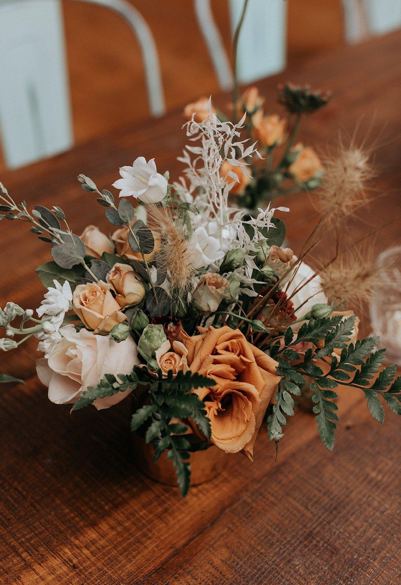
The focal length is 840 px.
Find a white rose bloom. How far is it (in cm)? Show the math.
Location: (306, 291)
Endpoints: (298, 328), (307, 264)
Apparent span = √((307 - 298)² + (328 - 264)²) = 65 px
Physical span ≈ 6.1 cm
Distance = focal length × physical span / apparent span = 840 × 6.1 / 65 = 78.8 cm
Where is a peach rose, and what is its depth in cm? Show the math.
Location: (233, 385)
Endpoints: (219, 329), (250, 460)
Apparent span = √((250 - 219)² + (460 - 329)²) = 135 px
Physical span ≈ 11.7 cm
Distance = focal length × physical span / apparent span = 840 × 11.7 / 135 = 72.8 cm
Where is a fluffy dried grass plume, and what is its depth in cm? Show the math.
Location: (345, 182)
Endpoints: (331, 222), (357, 146)
Apparent span = √((357 - 331)² + (222 - 146)²) = 80 px
Physical span ≈ 7.8 cm
Distance = focal length × physical span / apparent span = 840 × 7.8 / 80 = 81.9 cm
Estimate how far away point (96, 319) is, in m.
0.738
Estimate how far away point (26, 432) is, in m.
0.930
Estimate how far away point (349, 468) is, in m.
0.908
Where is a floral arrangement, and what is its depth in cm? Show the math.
Location: (273, 144)
Endpoints: (256, 87), (283, 194)
Apparent span = √((283 - 256)² + (194 - 87)²) = 110 px
Physical span ≈ 14.0 cm
Distance = focal length × physical span / apparent span = 840 × 14.0 / 110 = 106.9 cm
